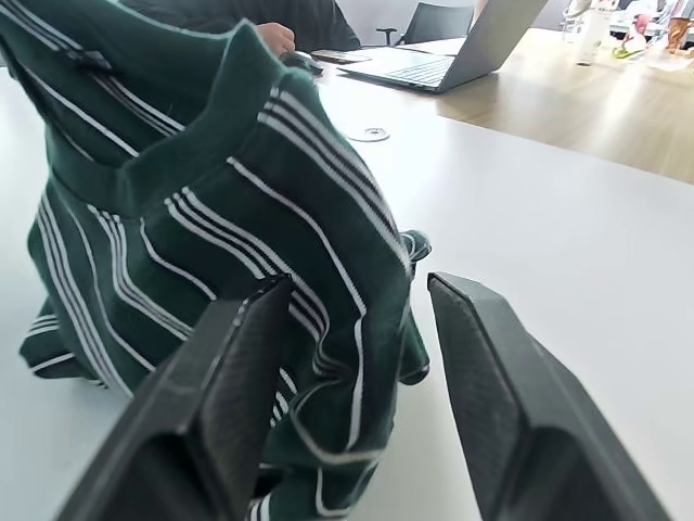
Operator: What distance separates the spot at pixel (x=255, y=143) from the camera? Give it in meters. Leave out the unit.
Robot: 0.096
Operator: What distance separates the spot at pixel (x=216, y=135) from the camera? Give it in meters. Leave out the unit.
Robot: 0.100
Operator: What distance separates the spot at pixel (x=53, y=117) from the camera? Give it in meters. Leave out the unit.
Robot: 0.117
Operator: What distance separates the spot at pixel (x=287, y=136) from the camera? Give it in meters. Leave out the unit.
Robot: 0.094
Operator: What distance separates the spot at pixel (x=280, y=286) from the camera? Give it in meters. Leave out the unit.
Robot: 0.093
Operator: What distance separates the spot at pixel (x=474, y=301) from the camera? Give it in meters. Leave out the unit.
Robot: 0.073
